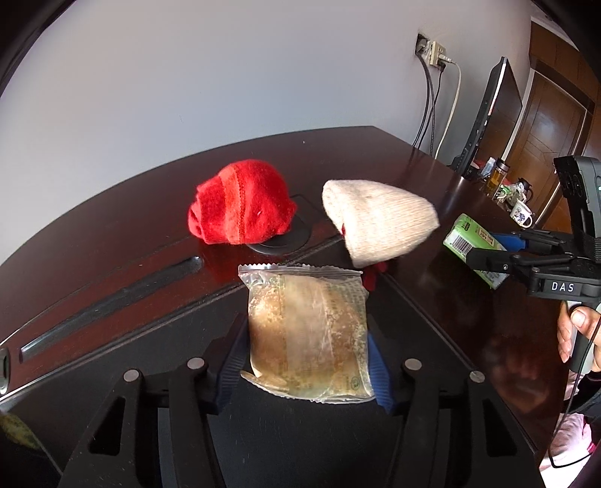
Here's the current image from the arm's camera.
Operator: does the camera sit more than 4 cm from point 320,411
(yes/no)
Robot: yes
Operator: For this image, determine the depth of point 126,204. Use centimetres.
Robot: 19.8 cm
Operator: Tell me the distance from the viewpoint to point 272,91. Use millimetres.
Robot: 272 mm
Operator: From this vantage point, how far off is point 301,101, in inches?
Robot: 12.2 in
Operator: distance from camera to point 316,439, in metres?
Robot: 0.090 m
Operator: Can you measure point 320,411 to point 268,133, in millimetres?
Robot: 356 mm
